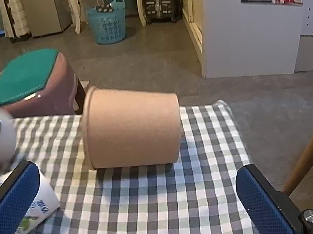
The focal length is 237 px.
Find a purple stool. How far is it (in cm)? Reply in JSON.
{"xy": [32, 83], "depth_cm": 55.5}
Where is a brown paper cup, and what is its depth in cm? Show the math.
Pixel: (131, 133)
Edges: (80, 129), (180, 122)
Size in pixels = √((180 − 80)² + (129 − 122)²) = 100 px
Actual size ≈ 9.0 cm
Depth = focal length × actual size / size in pixels = 237 × 9.0 / 100 = 21.3 cm
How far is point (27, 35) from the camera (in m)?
2.55
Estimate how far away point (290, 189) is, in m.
0.48
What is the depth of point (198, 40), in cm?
155.7
